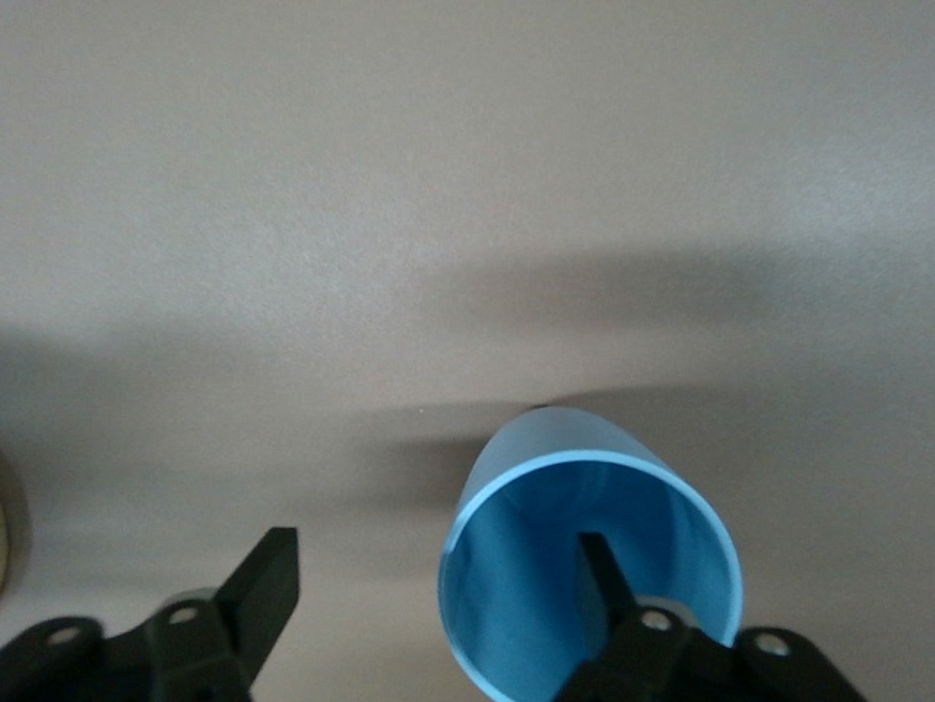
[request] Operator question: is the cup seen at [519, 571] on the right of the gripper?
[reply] yep
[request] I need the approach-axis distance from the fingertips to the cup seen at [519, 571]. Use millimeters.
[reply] 38 millimeters
